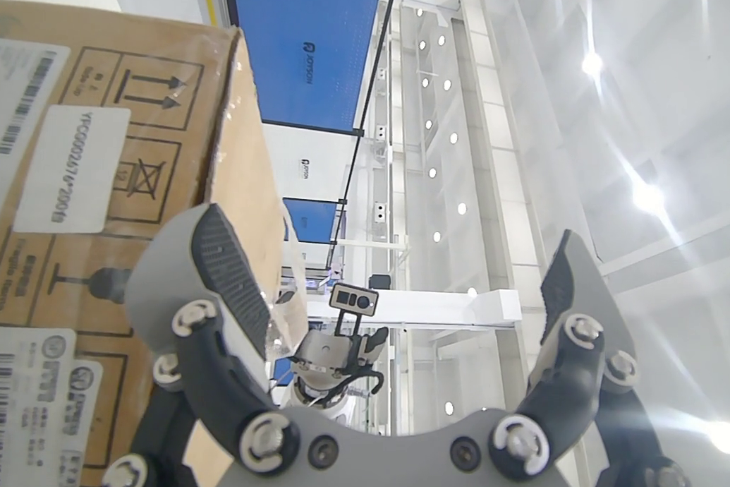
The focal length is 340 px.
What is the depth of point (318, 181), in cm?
384.4
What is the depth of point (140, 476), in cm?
6.1
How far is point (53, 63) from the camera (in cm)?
12.6
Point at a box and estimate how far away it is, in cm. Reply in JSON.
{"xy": [28, 247], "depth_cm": 10.4}
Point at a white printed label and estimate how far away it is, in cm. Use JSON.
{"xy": [72, 169], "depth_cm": 11.5}
